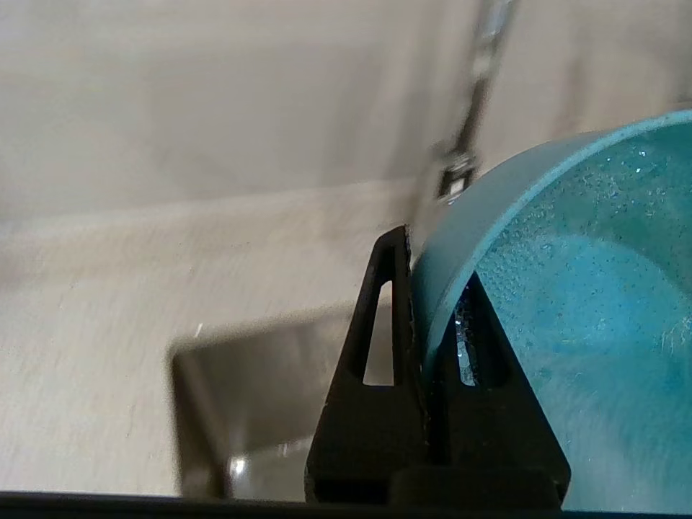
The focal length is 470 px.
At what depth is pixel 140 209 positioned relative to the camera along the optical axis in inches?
17.04

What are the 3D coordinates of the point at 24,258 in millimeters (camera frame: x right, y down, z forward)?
(-283, -1, 425)

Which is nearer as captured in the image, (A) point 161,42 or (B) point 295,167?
(A) point 161,42

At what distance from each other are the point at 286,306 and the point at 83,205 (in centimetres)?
19.8

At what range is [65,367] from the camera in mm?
352

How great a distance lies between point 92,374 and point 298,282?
0.561 feet

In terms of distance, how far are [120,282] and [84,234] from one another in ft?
0.186

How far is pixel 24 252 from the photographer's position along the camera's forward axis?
1.393 ft

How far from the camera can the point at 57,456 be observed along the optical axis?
0.305 meters

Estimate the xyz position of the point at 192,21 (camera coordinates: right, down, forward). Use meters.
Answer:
(-0.108, -0.168, 0.337)

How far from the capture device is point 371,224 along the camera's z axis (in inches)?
18.54

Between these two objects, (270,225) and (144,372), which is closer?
(144,372)

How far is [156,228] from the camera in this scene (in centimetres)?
43.8

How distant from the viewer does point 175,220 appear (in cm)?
44.5

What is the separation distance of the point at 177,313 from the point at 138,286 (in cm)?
4.8

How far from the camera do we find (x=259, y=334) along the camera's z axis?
392 mm

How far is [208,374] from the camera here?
0.402 m

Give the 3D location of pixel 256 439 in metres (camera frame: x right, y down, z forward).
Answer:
(-0.094, 0.192, 0.500)

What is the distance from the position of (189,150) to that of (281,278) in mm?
136

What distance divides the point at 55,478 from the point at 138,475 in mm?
50

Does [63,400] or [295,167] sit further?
[295,167]
